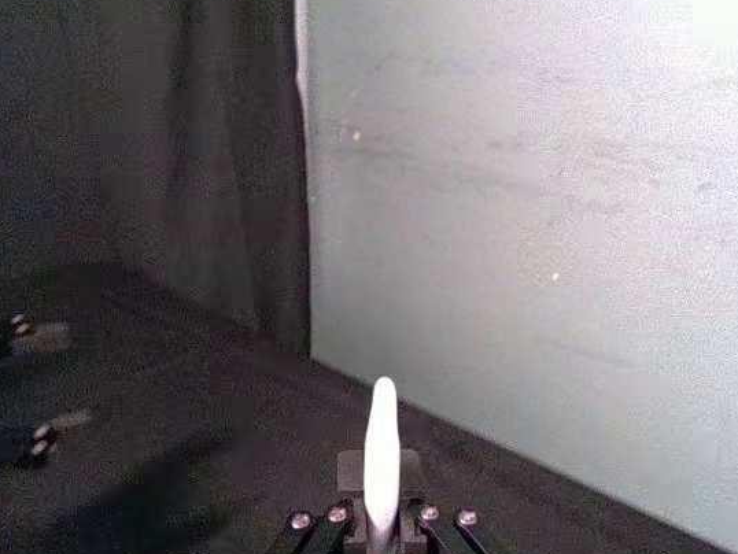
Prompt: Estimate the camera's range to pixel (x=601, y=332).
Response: It's 27.2 inches away.

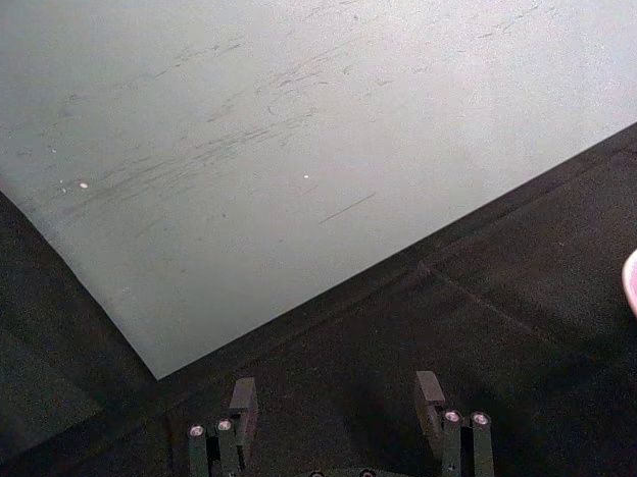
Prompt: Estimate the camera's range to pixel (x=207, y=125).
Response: It's 25.0 inches away.

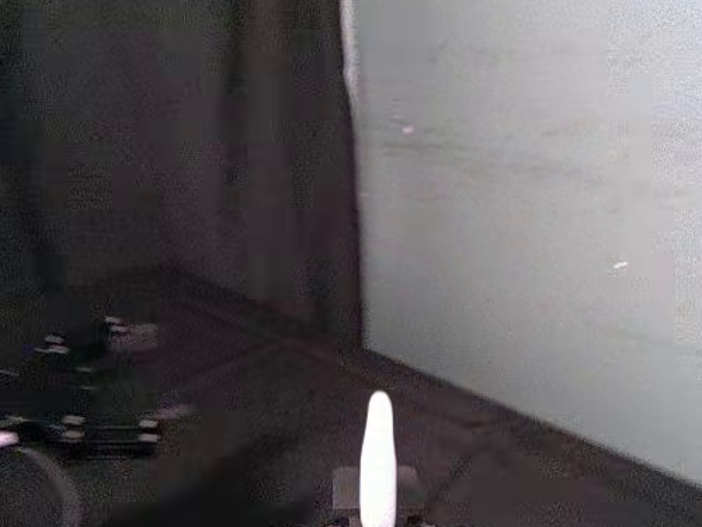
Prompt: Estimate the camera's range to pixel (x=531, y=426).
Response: It's 18.4 inches away.

